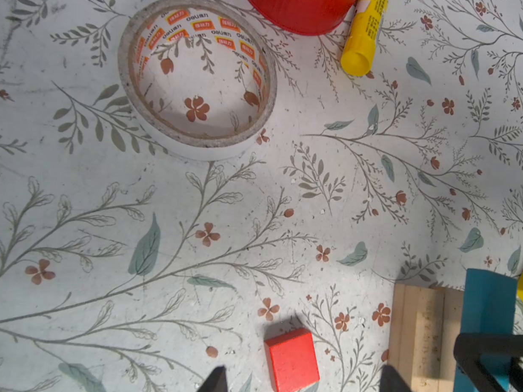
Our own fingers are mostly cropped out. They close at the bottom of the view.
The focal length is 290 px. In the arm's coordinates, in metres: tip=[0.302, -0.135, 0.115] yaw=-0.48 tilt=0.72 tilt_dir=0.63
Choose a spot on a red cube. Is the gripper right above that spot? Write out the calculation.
Red cube: at (292, 362)
Going straight down, the gripper lands at: (242, 328)
Offset right in the picture ≈ 0.030 m
Offset up in the picture ≈ -0.018 m
Picture right, in the arm's axes = (cos(yaw), sin(yaw)) = (cos(-0.48), sin(-0.48)) = (0.887, -0.462)
Picture up, in the arm's axes = (-sin(yaw), cos(yaw)) = (0.462, 0.887)
Move = offset right × picture right + offset up × picture up = 0.030 × (0.887, -0.462) + (-0.018) × (0.462, 0.887) = (0.018, -0.030) m
New position = tip + move = (0.302, -0.135) + (0.018, -0.030) = (0.320, -0.165) m
Length of the move = √(0.018² + (-0.030)²) = 0.035 m
Lined up (within 0.02 m)? 0.035 ≥ 0.02, so no
